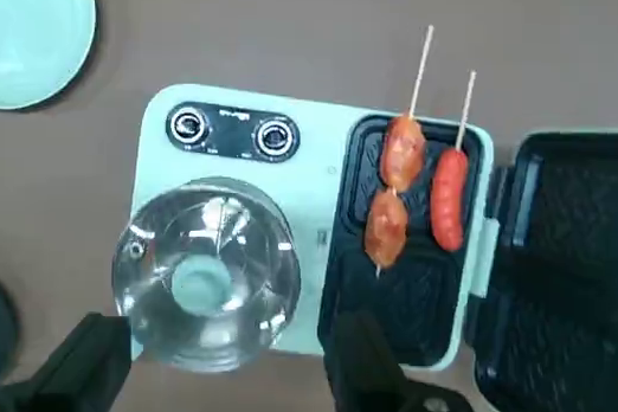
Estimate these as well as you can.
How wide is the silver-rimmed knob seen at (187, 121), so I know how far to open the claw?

0.036 metres

